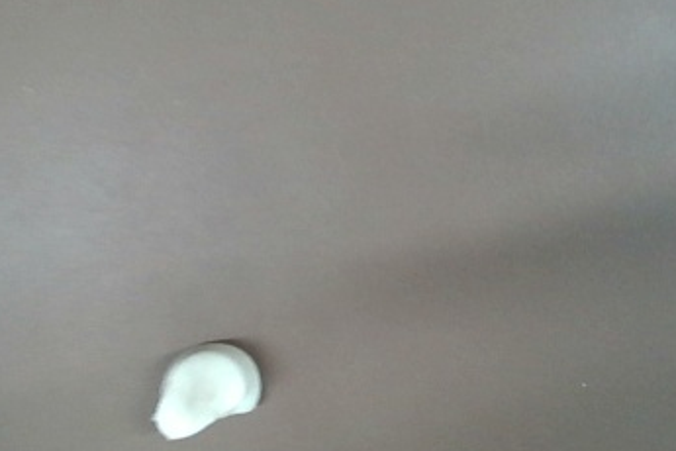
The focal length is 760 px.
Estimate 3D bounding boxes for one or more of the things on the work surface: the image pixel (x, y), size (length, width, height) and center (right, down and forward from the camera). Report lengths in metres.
small white object: [208, 383]; [0.060, 0.043, 0.036]; [-0.075, 0.091, 0.430] m

